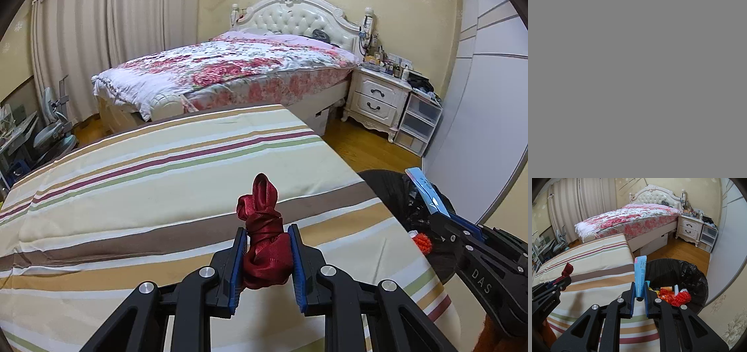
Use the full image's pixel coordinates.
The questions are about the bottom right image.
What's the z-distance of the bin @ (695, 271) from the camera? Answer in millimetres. Somewhere near 268 millimetres.
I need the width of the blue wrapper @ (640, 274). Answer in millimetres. About 16 millimetres, judging by the image.
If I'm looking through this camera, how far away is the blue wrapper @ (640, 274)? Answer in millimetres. 128 millimetres, roughly.
